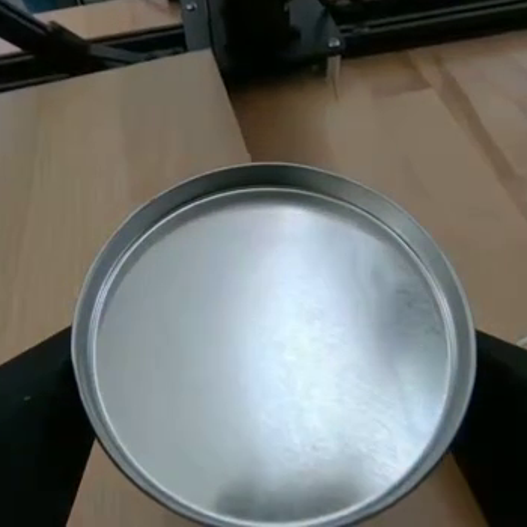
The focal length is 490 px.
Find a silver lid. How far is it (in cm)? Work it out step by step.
Location: (276, 332)
Edges: (74, 344), (473, 344)
Apparent size = 473 - 74 = 399 px
Real size: about 6.9 cm
Depth = focal length * real size / apparent size = 490 * 6.9 / 399 = 8.5 cm
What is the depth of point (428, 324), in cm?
8.6
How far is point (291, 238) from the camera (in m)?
0.10
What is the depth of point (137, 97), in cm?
33.0
